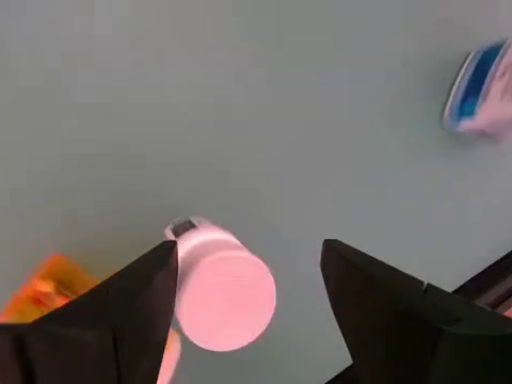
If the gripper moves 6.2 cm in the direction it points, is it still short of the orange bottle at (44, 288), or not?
No
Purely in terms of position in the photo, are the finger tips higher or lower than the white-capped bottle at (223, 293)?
Higher
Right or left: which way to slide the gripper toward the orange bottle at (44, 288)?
Left
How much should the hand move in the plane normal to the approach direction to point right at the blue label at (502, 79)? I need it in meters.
0.139 m right, 0.048 m up
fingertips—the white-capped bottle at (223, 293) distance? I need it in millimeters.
18 mm
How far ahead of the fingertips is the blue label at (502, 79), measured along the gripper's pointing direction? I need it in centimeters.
9.2 cm
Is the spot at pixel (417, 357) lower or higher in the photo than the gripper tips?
Lower
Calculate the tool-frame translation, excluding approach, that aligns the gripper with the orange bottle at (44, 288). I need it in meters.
0.090 m left, 0.041 m down
